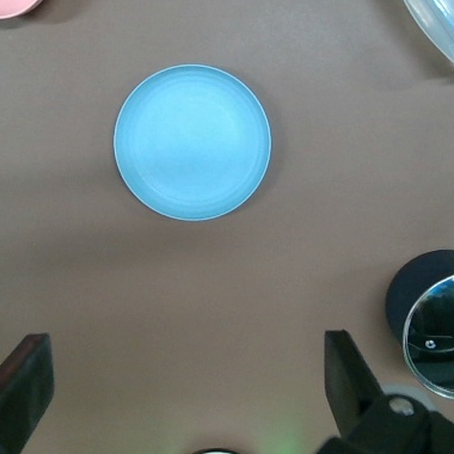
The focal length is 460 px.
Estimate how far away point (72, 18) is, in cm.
58.5
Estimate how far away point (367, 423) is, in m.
0.10
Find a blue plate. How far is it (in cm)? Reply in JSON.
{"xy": [191, 134], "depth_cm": 60.7}
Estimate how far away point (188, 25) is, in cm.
58.3
